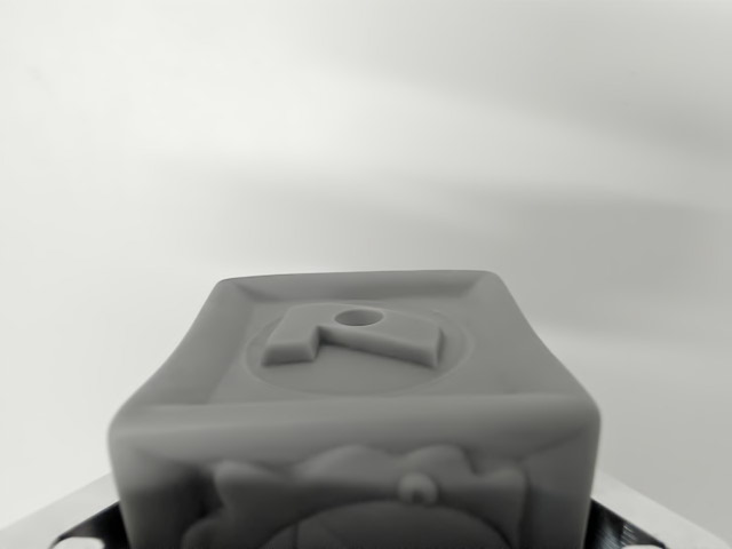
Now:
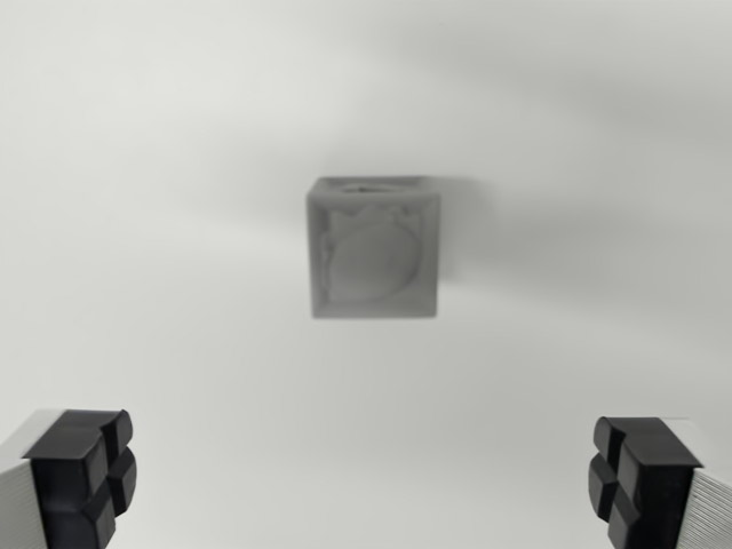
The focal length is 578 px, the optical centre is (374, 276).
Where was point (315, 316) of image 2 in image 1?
out of view
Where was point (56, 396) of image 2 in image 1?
out of view
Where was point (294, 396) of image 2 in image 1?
out of view
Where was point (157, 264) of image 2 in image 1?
out of view
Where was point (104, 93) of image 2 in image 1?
out of view
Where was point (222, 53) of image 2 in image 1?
out of view
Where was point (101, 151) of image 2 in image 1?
out of view
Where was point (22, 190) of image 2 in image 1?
out of view
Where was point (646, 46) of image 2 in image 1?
out of view
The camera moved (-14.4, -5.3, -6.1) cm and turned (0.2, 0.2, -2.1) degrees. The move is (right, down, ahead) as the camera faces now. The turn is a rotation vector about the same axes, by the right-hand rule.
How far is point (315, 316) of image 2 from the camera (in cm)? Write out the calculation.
In image 1: out of view, so can't triangulate
Estimated depth ≈ 24.5 cm
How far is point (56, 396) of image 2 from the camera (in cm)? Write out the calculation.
In image 1: out of view, so can't triangulate
Estimated depth ≈ 31.7 cm
